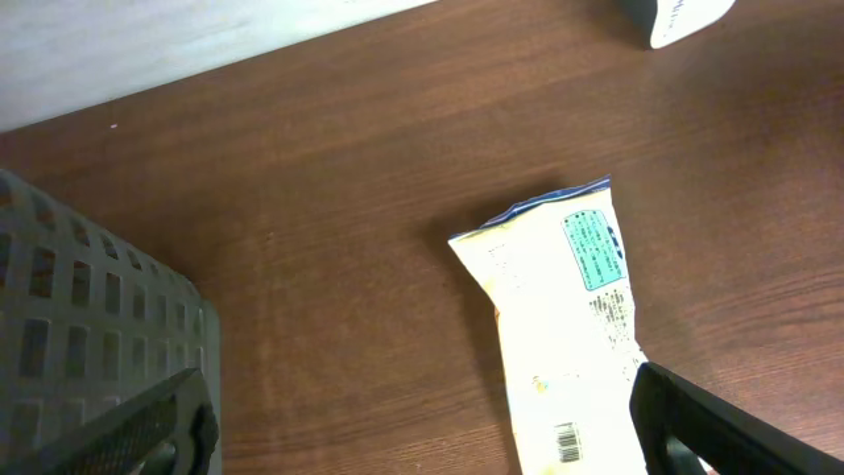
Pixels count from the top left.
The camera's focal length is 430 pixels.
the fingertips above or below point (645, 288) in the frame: below
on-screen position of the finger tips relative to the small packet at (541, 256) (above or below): below
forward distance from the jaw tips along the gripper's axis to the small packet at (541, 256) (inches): 8.4
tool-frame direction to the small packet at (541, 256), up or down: down
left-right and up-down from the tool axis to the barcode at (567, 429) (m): 0.104 right; 0.185 down
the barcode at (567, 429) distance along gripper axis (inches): 5.7
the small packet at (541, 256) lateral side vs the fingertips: right
